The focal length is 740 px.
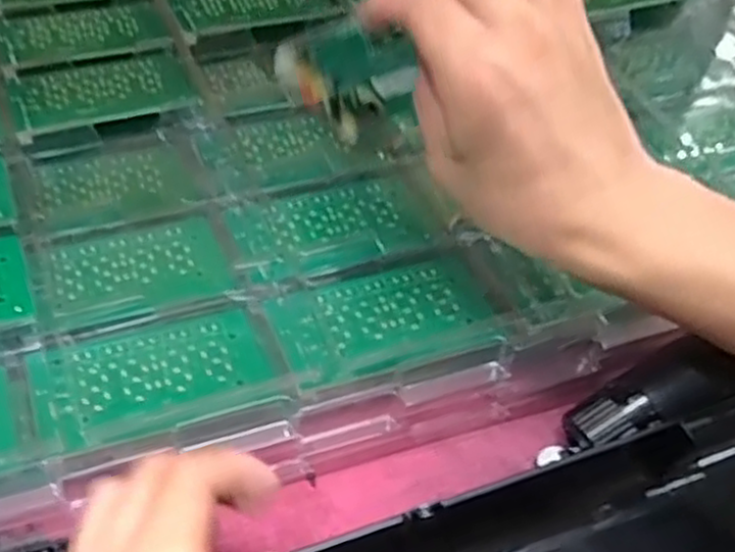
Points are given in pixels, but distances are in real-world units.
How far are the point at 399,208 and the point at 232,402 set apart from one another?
0.516 feet

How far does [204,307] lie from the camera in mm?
360

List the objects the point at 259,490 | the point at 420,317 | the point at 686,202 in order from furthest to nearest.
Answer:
the point at 420,317 → the point at 686,202 → the point at 259,490

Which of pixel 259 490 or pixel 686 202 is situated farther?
pixel 686 202

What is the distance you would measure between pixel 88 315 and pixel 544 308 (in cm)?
22.0

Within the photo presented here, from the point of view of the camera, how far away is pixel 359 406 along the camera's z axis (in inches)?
13.12

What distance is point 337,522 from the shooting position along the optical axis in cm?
31.5

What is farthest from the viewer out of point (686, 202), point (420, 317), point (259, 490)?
point (420, 317)

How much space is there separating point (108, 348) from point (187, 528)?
0.509ft

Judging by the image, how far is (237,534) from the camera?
12.09 inches

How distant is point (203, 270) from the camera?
0.38 meters

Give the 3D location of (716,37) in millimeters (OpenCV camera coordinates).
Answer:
(225, -151, 574)

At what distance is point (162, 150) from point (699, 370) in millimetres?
303

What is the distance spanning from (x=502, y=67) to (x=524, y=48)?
0.01 m

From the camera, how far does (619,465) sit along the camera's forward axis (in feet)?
1.14

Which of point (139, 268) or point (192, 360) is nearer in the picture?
point (192, 360)

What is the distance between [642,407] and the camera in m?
0.34

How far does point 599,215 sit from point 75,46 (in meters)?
0.35

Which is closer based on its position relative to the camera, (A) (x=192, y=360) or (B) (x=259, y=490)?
(B) (x=259, y=490)

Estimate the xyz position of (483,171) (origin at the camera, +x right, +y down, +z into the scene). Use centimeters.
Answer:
(4.2, -3.7, 31.0)

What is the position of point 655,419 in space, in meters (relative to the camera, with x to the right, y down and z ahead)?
(0.123, 0.065, 0.338)

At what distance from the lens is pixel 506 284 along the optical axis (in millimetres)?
388

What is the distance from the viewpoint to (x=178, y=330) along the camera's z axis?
0.35 metres
